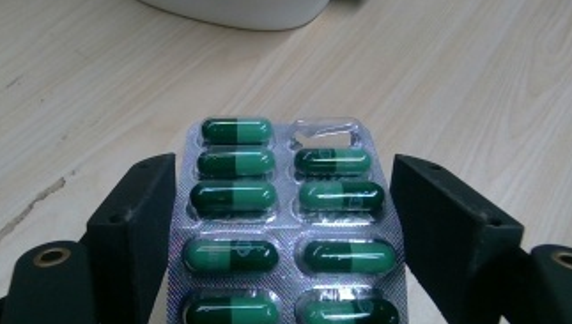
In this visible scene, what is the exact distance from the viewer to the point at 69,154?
21.4 centimetres

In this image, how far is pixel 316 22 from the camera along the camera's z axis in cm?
29.2

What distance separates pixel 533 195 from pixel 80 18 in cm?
32.2

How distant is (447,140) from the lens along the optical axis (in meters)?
0.256

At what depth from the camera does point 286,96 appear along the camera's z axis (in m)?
0.257

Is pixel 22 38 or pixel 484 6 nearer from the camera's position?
pixel 22 38

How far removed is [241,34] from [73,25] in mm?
121

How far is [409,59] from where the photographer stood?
11.26 inches

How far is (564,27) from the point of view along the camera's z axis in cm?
32.0

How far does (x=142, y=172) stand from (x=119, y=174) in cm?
14.5

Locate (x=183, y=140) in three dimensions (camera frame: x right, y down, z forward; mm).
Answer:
(-63, -13, 229)

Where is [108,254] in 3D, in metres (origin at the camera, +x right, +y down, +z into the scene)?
(-0.031, 0.016, 0.065)

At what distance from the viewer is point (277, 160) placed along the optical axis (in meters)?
0.093

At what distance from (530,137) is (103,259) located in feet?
0.913

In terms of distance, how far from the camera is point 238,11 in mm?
257

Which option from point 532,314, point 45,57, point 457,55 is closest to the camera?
point 532,314

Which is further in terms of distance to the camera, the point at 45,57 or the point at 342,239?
the point at 45,57

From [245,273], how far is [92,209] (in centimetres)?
15.9

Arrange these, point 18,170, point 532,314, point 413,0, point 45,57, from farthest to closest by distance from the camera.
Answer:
point 413,0
point 45,57
point 18,170
point 532,314

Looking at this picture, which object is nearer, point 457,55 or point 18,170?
point 18,170

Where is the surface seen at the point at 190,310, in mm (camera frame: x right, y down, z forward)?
(-19, 29, 74)

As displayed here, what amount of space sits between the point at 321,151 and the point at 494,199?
18.9cm

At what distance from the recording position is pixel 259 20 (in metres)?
0.265
